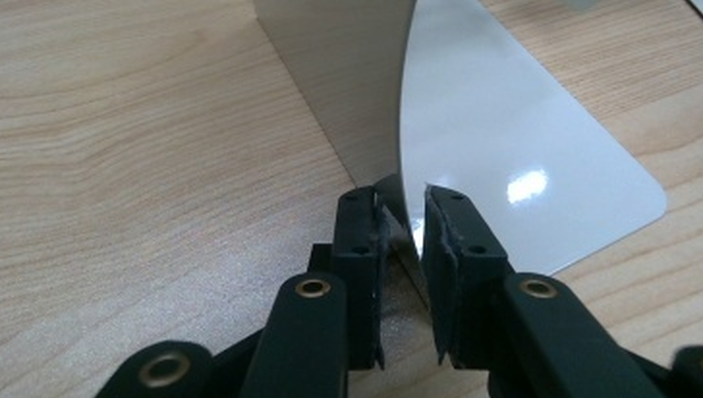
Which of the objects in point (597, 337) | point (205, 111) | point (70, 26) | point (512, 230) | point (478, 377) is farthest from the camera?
point (70, 26)

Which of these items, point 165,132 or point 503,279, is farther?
point 165,132

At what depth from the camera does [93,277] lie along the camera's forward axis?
0.109 m

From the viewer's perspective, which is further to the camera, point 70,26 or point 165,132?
point 70,26

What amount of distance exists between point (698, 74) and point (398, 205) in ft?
0.475

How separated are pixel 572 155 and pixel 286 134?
92 mm

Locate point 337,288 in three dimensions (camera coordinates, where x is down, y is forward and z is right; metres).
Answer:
(0.014, 0.068, -0.002)

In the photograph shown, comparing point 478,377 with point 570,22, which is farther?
point 570,22

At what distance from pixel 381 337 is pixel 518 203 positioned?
0.185ft

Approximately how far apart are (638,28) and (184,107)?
0.180 m

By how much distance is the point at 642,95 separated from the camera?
0.485 feet

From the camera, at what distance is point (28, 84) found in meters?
0.144

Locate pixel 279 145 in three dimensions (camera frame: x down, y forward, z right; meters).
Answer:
(-0.017, 0.132, -0.023)

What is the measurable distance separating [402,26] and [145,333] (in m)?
0.090

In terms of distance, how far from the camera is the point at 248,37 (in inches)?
6.26

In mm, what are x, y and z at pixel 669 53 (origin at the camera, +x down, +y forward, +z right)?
(-57, 160, 124)

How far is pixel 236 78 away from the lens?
0.147 m

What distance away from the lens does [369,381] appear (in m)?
0.097

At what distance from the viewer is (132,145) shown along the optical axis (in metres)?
0.131

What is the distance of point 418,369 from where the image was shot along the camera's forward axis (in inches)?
3.88

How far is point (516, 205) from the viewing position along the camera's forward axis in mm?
122

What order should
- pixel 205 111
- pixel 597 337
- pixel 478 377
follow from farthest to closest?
pixel 205 111, pixel 478 377, pixel 597 337

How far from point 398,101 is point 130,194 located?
0.087m
